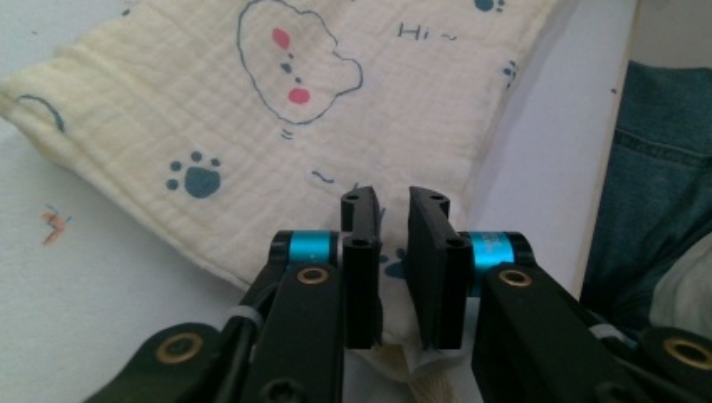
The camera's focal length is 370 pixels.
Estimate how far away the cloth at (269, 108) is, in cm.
12.2
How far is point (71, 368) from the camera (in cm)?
9.0
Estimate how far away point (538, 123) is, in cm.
15.2
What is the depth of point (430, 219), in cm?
8.8
